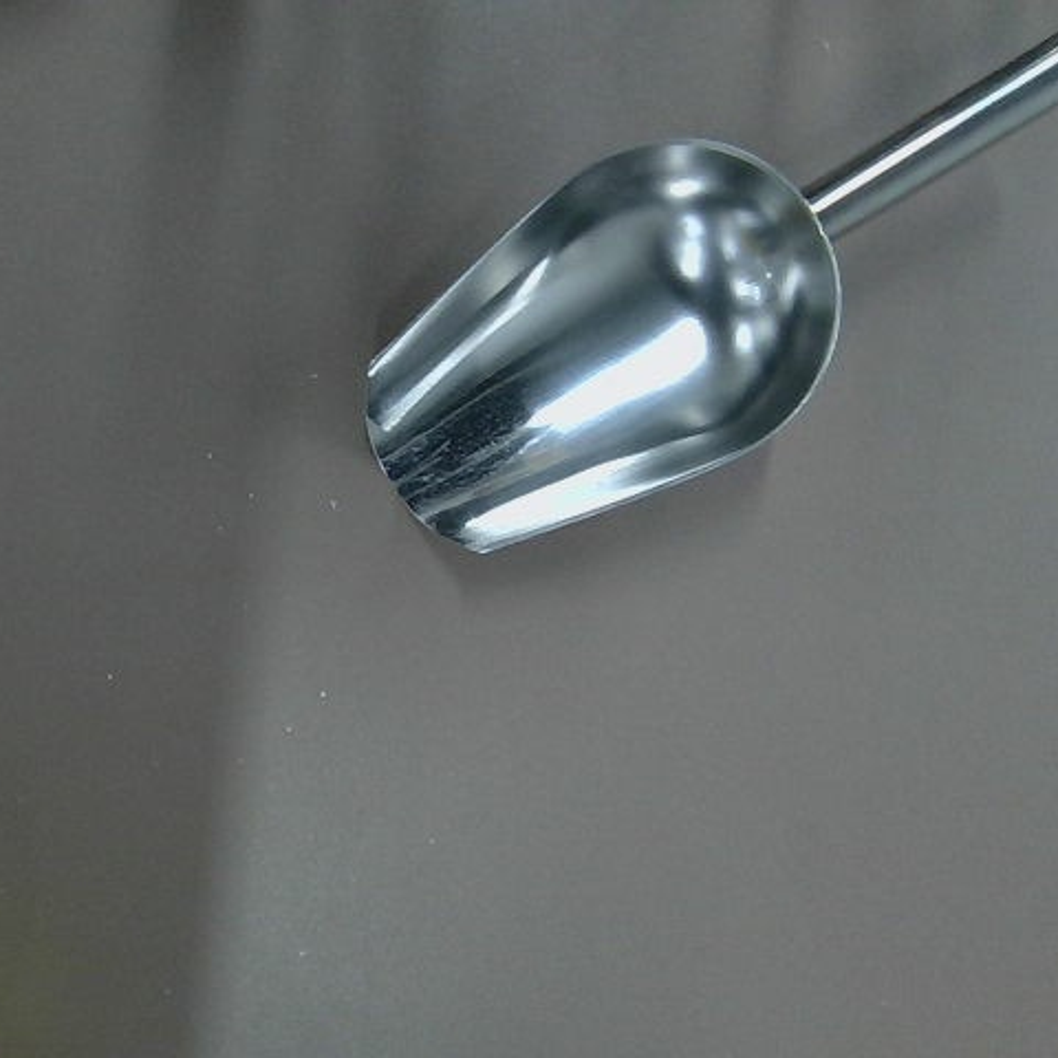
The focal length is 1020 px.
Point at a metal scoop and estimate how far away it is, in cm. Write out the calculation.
Pixel: (602, 408)
Edges: (644, 148), (830, 358)
Apparent size = sqrt((830 - 644)^2 + (358 - 148)^2) = 281 px
True size ≈ 8.2 cm
Distance from the camera = focal length * true size / apparent size = 1020 * 8.2 / 281 = 29.8 cm
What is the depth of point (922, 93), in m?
0.341
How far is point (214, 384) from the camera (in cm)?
33.7
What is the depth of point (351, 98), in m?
0.337
